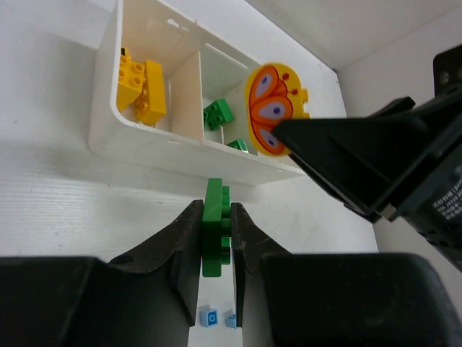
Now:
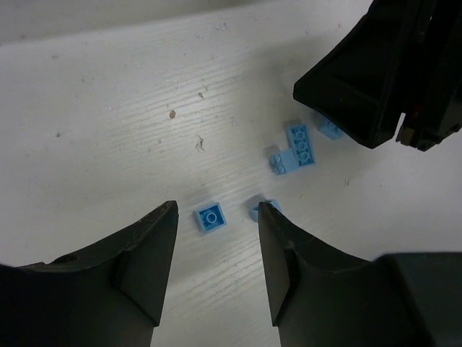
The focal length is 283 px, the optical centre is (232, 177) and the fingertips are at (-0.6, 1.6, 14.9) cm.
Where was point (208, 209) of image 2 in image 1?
[212, 312]
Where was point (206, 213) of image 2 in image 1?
[210, 314]
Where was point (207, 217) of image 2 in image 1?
[210, 317]
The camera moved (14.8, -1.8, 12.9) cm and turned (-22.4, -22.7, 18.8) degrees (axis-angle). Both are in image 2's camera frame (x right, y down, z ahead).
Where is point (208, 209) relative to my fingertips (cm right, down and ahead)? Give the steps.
Match in image 1: (212, 312)
Lens distortion: small
Corrected for the turn = (212, 312) rotated by (22.4, 22.7, -18.8) degrees = (350, 179)
Parallax in x = 350 − 208 = 142 px
Pixels from centre = 350 − 232 = 118 px
Depth = (focal length × move right − pixels from centre × move ahead) / parallax = (283 × 14.8 − 118 × 12.9) / 142 = (4188.4 − 1522.2) / 142 = 2666.2 / 142 = 18.8 cm
Right of the camera = (x − centre x) × depth / focal length = (208 − 232) × 18.8 / 283 = -1.6 cm
Down from the camera = (y − centre y) × depth / focal length = (209 − 177) × 18.8 / 283 = 2.1 cm
Offset = (right, down, depth) − fingertips = (-1.6, 2.1, 18.8) − (-0.6, 1.6, 14.9) = (-1.0, 0.5, 3.9) cm
Between the fingers? no
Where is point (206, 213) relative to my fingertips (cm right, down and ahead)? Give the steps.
Match in image 1: (210, 314)
Lens distortion: small
Corrected for the turn = (210, 314) rotated by (22.4, 22.7, -18.8) degrees = (348, 181)
Parallax in x = 348 − 206 = 142 px
Pixels from centre = 348 − 232 = 116 px
Depth = (focal length × move right − pixels from centre × move ahead) / parallax = (283 × 14.8 − 116 × 12.9) / 142 = (4188.4 − 1496.4) / 142 = 2692 / 142 = 19.0 cm
Right of the camera = (x − centre x) × depth / focal length = (206 − 232) × 19.0 / 283 = -1.7 cm
Down from the camera = (y − centre y) × depth / focal length = (213 − 177) × 19.0 / 283 = 2.4 cm
Offset = (right, down, depth) − fingertips = (-1.7, 2.4, 19.0) − (-0.6, 1.6, 14.9) = (-1.1, 0.8, 4.1) cm
Between the fingers? no
